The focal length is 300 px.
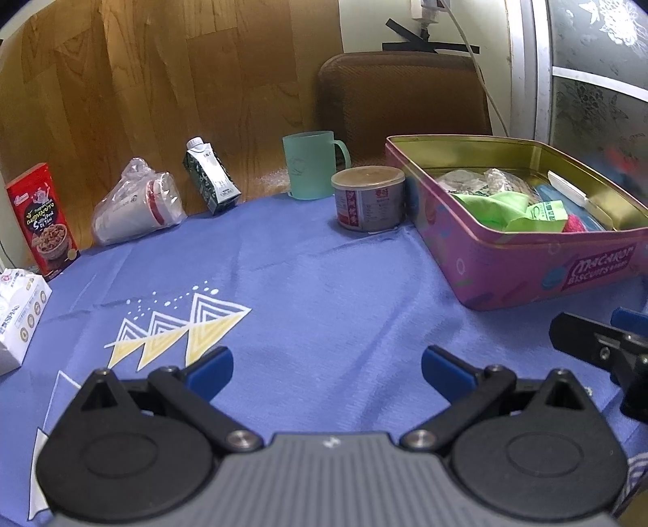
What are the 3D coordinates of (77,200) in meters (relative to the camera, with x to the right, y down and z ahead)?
(-0.509, -0.158, 0.431)

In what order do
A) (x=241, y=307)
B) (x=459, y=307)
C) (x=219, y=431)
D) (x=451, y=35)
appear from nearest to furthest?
(x=219, y=431) < (x=459, y=307) < (x=241, y=307) < (x=451, y=35)

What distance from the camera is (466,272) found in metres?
0.212

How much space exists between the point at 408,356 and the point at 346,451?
144 mm

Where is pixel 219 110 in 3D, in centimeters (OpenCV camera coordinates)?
(-19.3, -29.0, 43.6)

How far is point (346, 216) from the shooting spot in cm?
33.6

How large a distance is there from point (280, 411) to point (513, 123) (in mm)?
767

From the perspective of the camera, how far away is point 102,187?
0.441 metres

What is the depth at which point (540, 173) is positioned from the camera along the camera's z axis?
43.3 centimetres

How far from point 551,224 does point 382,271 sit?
0.163 metres

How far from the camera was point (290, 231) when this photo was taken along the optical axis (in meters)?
0.354

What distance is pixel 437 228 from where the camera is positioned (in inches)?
10.17

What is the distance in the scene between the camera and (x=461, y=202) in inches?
11.03

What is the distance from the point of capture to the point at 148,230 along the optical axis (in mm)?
409

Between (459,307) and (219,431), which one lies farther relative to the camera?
(459,307)

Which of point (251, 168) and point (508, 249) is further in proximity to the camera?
point (251, 168)

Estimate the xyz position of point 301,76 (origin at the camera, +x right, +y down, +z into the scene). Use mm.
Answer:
(-53, -350, 436)

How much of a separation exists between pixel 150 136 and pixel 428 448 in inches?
22.83

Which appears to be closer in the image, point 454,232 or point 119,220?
point 454,232

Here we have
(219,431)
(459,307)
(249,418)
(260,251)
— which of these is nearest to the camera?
(219,431)

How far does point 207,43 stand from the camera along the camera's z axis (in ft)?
1.172

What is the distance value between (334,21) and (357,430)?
0.580 meters

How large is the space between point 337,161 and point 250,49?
255 millimetres
